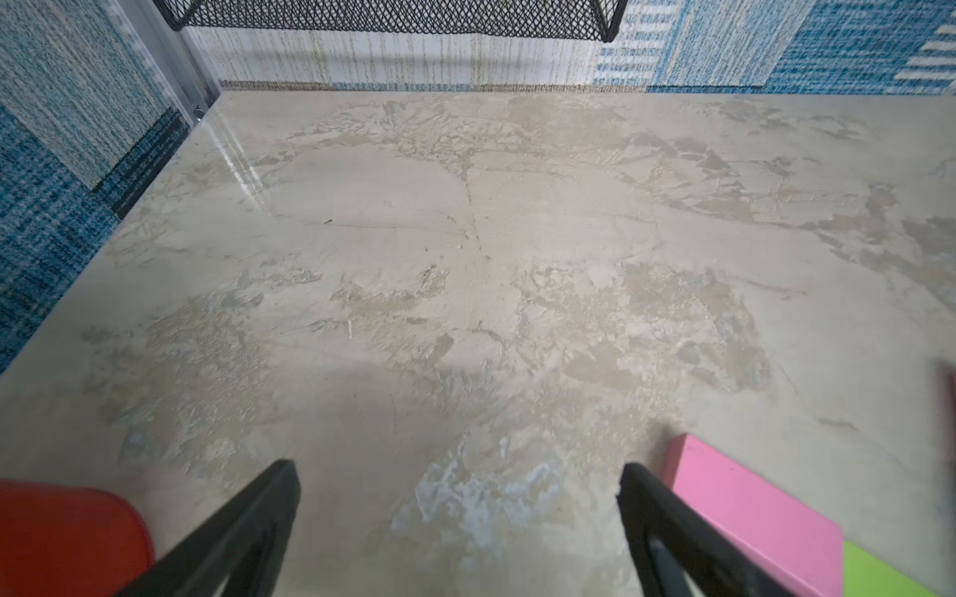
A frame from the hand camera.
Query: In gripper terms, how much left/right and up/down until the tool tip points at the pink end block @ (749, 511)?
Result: right: 0.110 metres / down: 0.042 metres
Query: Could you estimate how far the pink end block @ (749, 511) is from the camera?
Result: 0.129 metres
